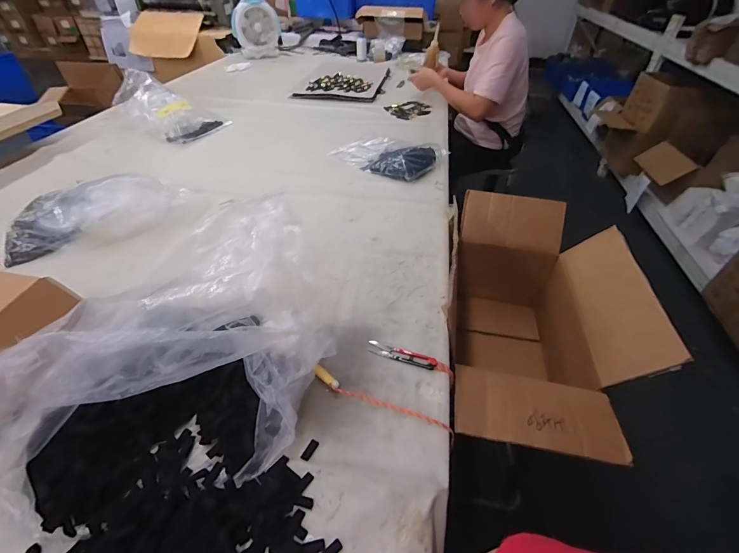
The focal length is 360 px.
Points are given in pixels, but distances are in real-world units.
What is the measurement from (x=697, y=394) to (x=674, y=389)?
72 millimetres

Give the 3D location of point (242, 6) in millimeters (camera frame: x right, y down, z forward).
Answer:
(-684, -1456, 1927)

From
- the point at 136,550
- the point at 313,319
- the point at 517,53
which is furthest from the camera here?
the point at 517,53

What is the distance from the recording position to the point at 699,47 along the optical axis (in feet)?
6.479

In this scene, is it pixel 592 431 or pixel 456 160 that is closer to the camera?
pixel 592 431

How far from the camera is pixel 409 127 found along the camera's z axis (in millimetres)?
1301

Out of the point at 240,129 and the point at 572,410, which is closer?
the point at 572,410

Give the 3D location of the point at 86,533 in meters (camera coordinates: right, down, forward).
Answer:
(-0.275, 0.249, 0.347)

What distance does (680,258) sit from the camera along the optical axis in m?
2.002

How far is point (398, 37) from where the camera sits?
7.280 ft

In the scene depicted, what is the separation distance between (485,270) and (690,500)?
3.632 feet

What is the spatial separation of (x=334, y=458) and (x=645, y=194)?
8.708ft

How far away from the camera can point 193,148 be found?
115.2 cm

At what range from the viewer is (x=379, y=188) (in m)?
0.909

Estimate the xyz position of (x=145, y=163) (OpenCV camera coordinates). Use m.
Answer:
(-0.680, -0.344, 1.087)

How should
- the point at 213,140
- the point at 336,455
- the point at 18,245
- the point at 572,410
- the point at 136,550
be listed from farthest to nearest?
the point at 213,140 → the point at 18,245 → the point at 572,410 → the point at 336,455 → the point at 136,550

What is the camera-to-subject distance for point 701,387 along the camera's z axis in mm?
1299

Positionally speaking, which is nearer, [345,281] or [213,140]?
[345,281]

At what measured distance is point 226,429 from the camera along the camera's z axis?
42.6 centimetres

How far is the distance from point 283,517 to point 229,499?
2.31 inches

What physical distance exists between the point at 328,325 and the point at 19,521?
0.388 metres

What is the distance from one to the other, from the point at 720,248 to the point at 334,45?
236.6 cm

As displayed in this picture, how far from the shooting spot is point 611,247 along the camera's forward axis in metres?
0.732
